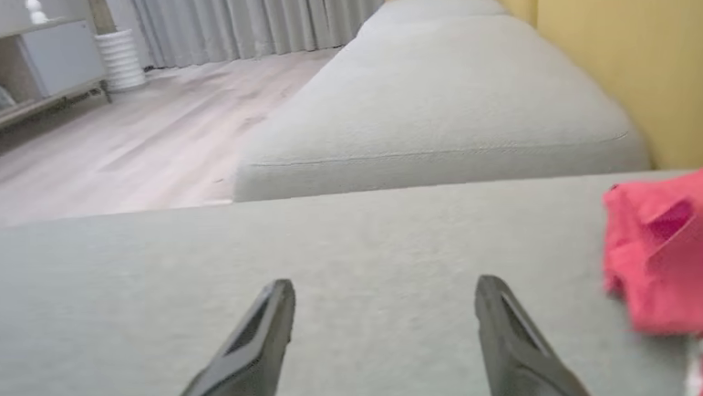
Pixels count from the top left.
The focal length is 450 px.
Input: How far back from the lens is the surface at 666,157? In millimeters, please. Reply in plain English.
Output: Relative to the camera, the surface at 666,157 sits at a depth of 524 mm.
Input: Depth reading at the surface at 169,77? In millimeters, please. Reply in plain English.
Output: The range from the camera to the surface at 169,77 is 3443 mm.
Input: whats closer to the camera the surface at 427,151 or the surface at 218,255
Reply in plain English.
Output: Out of the surface at 427,151 and the surface at 218,255, closest to the camera is the surface at 218,255.
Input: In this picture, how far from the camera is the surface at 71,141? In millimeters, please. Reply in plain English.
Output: The surface at 71,141 lies at roughly 2209 mm from the camera.
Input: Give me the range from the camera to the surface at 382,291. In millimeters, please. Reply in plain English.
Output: The camera sees the surface at 382,291 at a depth of 243 mm.
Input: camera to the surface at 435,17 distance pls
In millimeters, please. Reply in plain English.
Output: From the lens, the surface at 435,17 is about 1557 mm away.
